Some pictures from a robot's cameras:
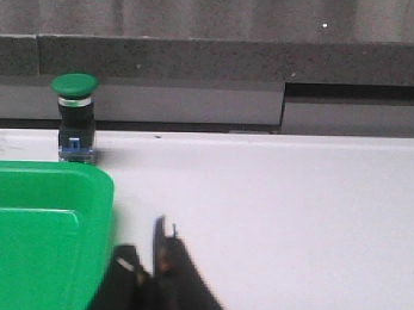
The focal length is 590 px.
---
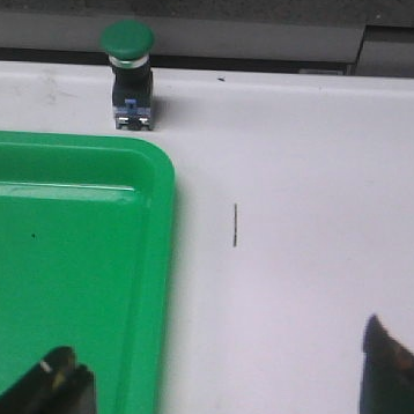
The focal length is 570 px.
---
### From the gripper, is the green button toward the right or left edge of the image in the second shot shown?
Left.

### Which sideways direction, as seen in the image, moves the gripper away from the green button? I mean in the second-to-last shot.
Right.

